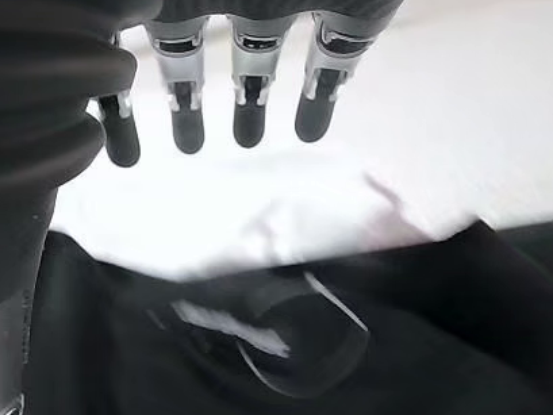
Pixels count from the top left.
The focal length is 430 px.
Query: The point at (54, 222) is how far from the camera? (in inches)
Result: 13.3
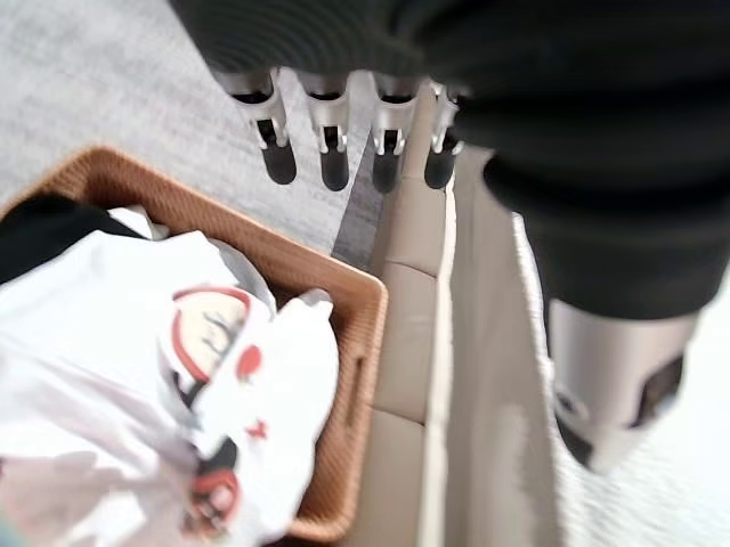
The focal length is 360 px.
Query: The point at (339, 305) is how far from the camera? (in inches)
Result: 19.1
